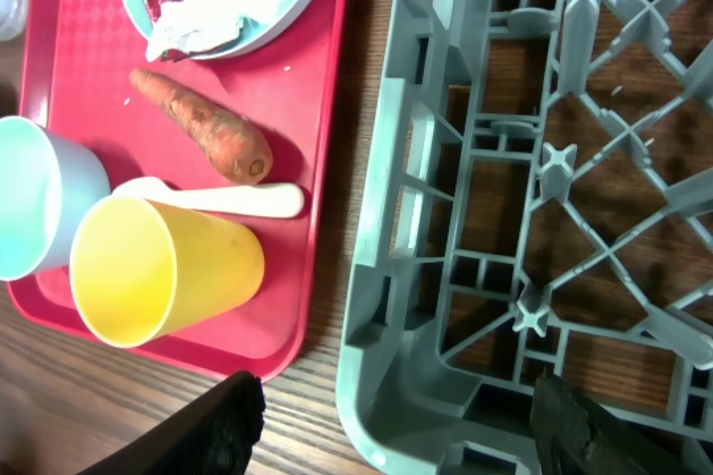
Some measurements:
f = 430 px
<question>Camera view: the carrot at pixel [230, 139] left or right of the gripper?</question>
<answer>left</answer>
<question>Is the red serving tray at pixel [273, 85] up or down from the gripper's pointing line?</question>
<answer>up</answer>
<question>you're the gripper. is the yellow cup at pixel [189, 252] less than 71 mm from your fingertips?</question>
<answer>no</answer>
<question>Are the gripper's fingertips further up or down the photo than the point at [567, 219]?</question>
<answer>down</answer>
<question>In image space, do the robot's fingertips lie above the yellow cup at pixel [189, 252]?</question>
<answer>no</answer>
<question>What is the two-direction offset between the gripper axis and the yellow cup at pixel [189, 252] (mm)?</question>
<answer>left 103 mm, down 24 mm</answer>
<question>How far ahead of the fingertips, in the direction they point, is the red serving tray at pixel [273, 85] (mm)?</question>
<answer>226 mm</answer>
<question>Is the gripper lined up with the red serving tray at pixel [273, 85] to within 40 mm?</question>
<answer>no</answer>
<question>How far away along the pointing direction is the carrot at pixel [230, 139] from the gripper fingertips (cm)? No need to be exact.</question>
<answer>18 cm</answer>
